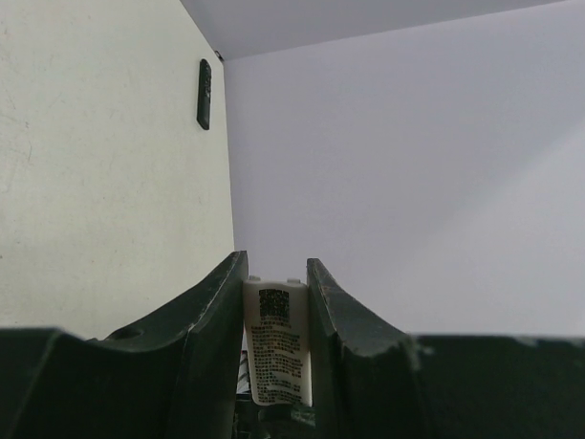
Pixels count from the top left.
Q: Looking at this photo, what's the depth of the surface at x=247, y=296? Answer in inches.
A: 5.1 inches
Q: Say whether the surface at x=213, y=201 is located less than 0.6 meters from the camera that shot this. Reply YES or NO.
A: NO
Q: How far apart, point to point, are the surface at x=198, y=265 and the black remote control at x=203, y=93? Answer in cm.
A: 34.9 centimeters
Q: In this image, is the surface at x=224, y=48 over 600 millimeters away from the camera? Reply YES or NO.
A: YES
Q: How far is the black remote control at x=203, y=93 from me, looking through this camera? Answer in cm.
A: 75.5 centimeters
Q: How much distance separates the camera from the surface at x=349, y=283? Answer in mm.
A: 840 millimeters
